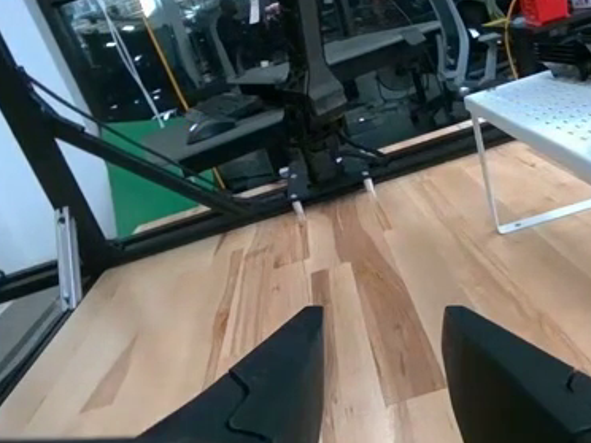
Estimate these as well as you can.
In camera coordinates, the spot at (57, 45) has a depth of 3.677 m.
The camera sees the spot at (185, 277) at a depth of 0.675 m.
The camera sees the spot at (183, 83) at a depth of 3.658 m.
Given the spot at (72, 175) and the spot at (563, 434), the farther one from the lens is the spot at (72, 175).
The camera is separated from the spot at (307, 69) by 0.684 m.
